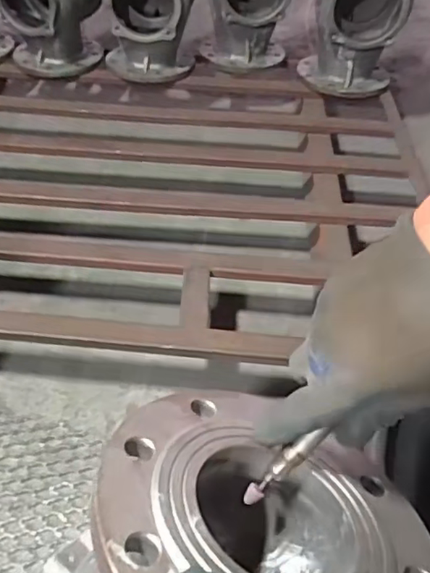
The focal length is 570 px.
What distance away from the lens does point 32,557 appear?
0.683 m

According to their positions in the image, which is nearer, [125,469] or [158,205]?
[125,469]

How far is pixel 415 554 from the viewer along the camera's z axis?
363mm

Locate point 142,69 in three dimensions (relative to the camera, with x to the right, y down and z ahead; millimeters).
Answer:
(-174, -522, 1354)

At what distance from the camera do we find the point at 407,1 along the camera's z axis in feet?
4.015

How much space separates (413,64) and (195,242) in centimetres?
119.5

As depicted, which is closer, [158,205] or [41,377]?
[41,377]

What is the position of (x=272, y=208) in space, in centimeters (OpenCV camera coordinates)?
(10.4, -14.3, 104.7)

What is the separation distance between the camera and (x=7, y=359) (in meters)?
0.880

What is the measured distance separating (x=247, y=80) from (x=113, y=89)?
0.359 m

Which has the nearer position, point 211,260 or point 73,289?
point 211,260

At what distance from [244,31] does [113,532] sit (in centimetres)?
130.7

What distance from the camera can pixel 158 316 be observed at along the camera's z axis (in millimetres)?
979

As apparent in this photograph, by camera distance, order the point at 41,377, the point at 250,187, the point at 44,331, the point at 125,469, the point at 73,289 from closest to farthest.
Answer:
1. the point at 125,469
2. the point at 44,331
3. the point at 41,377
4. the point at 73,289
5. the point at 250,187

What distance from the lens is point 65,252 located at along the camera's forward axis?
896mm

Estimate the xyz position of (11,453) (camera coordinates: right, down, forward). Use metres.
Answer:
(-0.275, 0.227, 0.770)

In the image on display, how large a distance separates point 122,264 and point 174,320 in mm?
141

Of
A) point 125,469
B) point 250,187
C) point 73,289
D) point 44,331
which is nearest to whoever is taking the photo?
point 125,469

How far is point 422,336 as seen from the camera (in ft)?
0.972

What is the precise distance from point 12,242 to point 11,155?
15.62 inches

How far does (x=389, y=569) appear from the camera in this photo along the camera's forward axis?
343 millimetres

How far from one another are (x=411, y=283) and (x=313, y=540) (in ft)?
0.657

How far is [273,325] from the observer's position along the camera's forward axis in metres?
0.979
